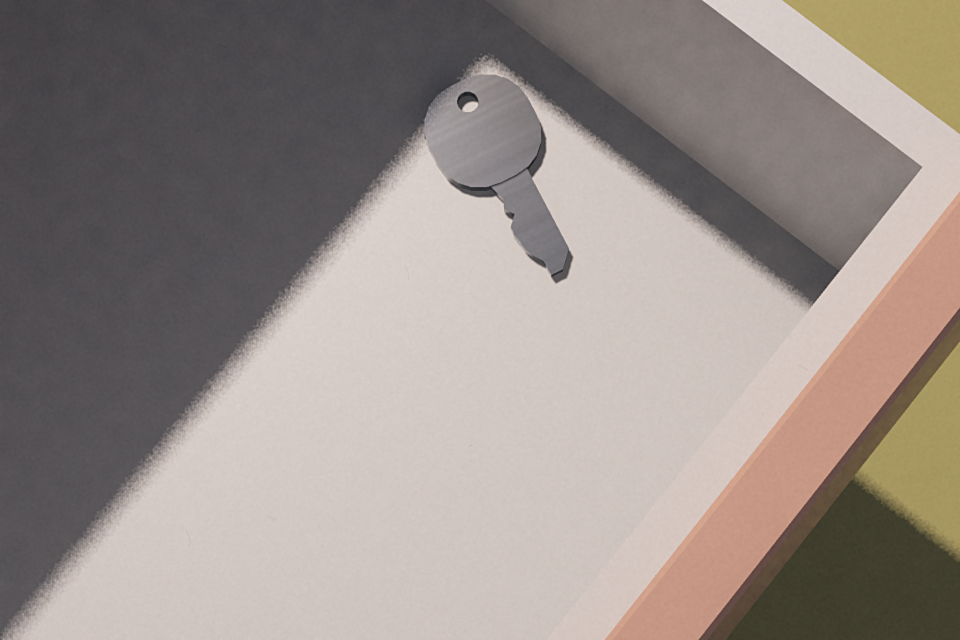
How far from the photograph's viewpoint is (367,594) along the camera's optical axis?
0.636 m

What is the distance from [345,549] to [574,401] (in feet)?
0.165

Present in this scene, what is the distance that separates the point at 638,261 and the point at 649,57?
49 millimetres

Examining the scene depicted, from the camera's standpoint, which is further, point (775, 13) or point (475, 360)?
point (475, 360)

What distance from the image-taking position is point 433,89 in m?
0.656

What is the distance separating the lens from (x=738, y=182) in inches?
25.37

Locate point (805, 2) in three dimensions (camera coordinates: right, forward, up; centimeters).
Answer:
(7.5, 80.4, 7.3)

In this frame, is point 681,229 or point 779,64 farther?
point 681,229

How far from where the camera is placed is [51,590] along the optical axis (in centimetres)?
63.7

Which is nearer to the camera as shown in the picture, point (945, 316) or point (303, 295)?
point (945, 316)

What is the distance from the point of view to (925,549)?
2.553 ft

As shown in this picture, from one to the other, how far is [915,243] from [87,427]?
170 millimetres

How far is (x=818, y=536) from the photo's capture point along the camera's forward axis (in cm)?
77.9

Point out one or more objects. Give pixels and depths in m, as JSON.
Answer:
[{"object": "key", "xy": [496, 157], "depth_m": 0.650}]

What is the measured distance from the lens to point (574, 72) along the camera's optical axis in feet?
2.153

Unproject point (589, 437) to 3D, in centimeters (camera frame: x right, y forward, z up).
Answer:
(2.0, 64.2, -2.2)

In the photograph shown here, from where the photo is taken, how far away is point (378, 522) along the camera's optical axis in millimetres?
639

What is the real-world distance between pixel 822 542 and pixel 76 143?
213 millimetres
